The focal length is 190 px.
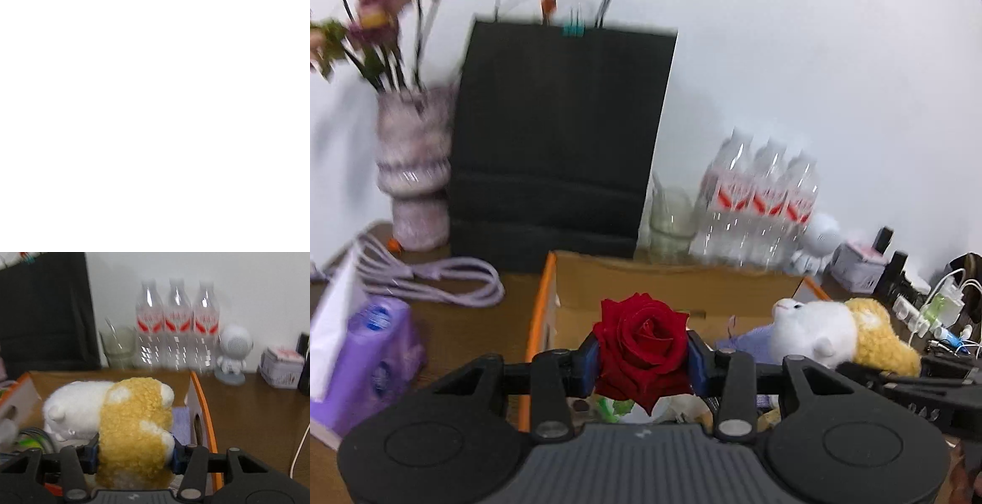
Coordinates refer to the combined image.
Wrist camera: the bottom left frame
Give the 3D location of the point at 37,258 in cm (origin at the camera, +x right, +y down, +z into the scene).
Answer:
(-24.7, -27.0, 31.0)

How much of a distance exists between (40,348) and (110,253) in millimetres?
282

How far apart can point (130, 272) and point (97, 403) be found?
0.384 metres

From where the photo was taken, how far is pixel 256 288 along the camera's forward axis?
39.6 cm

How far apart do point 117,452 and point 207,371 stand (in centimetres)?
41.8

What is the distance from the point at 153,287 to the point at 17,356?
373 mm

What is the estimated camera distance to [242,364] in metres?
0.445

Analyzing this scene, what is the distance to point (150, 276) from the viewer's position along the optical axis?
415mm

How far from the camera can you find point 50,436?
214mm

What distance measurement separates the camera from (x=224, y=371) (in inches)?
17.98

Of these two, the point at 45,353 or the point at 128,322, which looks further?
the point at 128,322

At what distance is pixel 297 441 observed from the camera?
26.9cm

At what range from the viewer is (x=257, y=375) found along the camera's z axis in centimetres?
48.1

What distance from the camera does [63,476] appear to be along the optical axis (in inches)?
2.36

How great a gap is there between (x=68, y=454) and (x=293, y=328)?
57.7cm

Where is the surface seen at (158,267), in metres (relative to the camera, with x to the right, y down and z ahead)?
(0.013, -0.257, 0.401)

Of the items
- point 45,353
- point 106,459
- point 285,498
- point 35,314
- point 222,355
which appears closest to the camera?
point 285,498

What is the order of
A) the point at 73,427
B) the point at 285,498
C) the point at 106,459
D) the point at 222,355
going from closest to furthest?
the point at 285,498 < the point at 106,459 < the point at 73,427 < the point at 222,355

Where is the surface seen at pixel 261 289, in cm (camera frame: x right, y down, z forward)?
(26.9, -22.1, 39.5)

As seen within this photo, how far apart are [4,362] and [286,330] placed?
770 millimetres

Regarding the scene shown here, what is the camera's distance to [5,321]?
1.196 feet

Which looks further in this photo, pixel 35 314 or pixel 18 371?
pixel 18 371

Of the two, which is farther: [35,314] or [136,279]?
[136,279]
